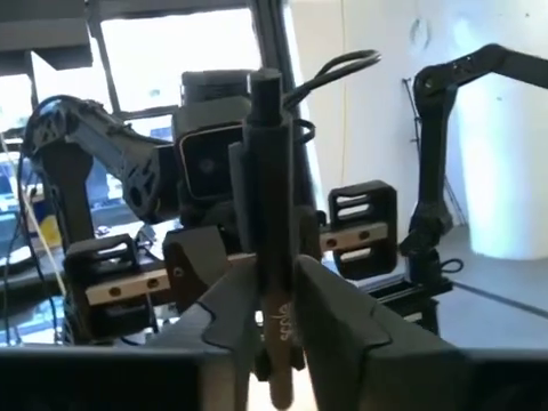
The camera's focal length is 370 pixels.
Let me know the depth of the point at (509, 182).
The camera is 109.5 in from the point at (509, 182).
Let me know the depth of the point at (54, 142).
The camera is 17.3 in from the point at (54, 142).
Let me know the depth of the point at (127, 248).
The camera is 7.8 in from the point at (127, 248).
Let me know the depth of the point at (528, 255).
The camera is 111.4 in from the point at (528, 255).
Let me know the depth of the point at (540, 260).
The camera is 109.9 in from the point at (540, 260).
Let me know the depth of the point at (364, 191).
The camera is 8.8 in from the point at (364, 191).
